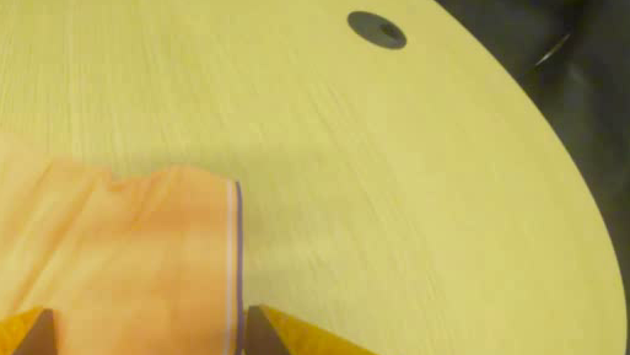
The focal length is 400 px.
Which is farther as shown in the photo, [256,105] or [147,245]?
[256,105]

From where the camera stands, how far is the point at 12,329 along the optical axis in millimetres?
96

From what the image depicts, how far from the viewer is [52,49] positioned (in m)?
0.202

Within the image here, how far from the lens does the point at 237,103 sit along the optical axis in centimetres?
21.9

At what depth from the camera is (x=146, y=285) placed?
5.51 inches

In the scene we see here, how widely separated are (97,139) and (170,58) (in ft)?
0.288

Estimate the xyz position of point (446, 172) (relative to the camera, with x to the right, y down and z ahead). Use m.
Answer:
(0.085, -0.002, 0.241)

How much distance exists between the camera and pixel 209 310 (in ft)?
0.467

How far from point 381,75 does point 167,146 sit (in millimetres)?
173

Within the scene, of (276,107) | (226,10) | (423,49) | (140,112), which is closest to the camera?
(140,112)

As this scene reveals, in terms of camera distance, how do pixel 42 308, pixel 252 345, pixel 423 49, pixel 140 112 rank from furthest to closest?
pixel 423 49 > pixel 140 112 > pixel 252 345 > pixel 42 308

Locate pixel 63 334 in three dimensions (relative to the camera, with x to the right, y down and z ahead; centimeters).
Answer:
(-8.8, 7.2, 11.6)

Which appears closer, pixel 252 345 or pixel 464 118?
pixel 252 345

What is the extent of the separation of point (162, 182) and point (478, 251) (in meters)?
0.179

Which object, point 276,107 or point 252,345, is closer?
point 252,345

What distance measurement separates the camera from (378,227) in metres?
0.198

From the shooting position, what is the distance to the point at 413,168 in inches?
9.15

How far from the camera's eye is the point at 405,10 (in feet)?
1.251

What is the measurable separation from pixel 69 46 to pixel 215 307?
0.210m

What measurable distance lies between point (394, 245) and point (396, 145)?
0.074 meters

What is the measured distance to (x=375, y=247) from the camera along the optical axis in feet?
0.624

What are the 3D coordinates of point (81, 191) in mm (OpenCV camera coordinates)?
(-103, 8, 153)

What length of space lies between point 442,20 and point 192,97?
32.5cm
